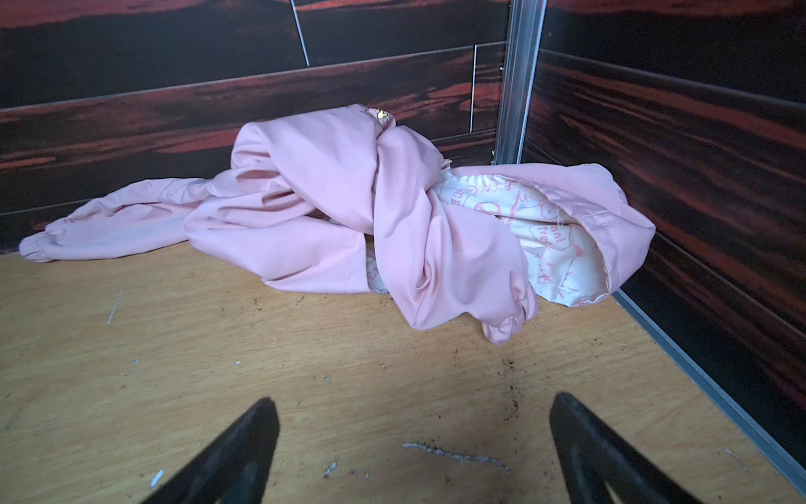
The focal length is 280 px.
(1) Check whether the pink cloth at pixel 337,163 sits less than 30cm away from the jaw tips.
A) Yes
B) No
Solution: A) Yes
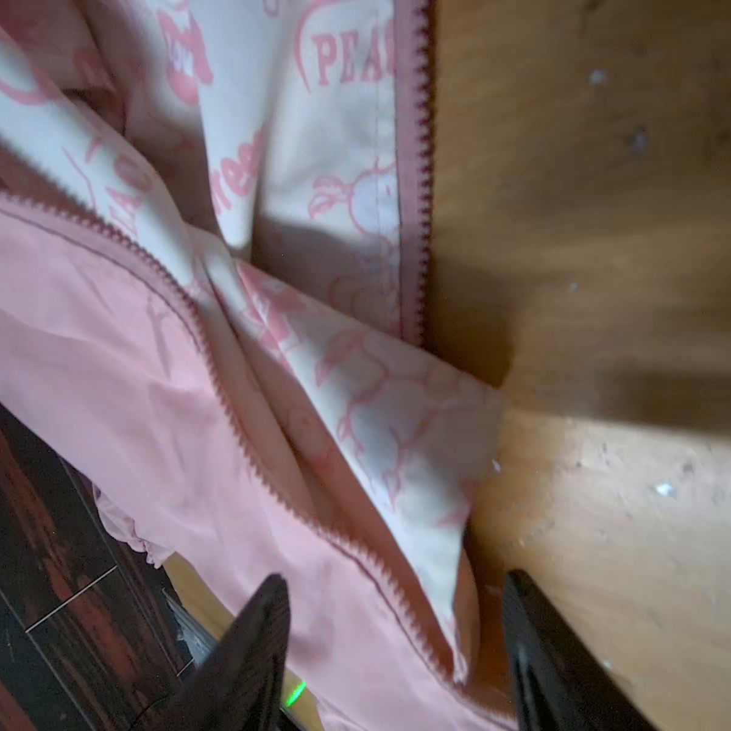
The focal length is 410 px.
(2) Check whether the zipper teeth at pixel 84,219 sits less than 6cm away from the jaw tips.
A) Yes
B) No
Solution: B) No
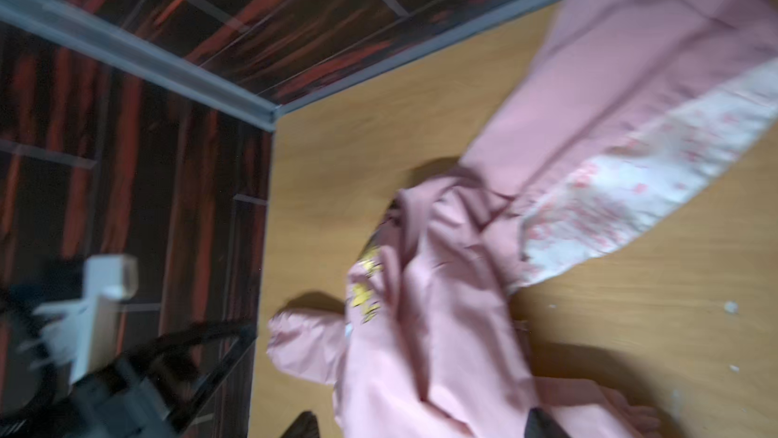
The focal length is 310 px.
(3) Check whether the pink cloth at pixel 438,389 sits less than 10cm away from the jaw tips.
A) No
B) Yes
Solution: A) No
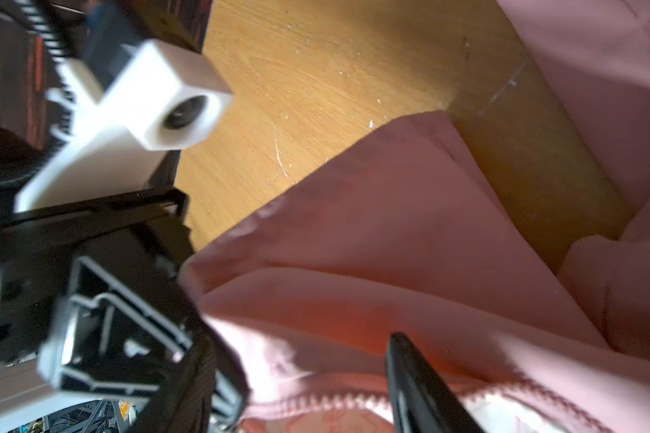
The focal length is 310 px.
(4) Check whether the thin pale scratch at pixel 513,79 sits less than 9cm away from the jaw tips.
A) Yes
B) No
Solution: B) No
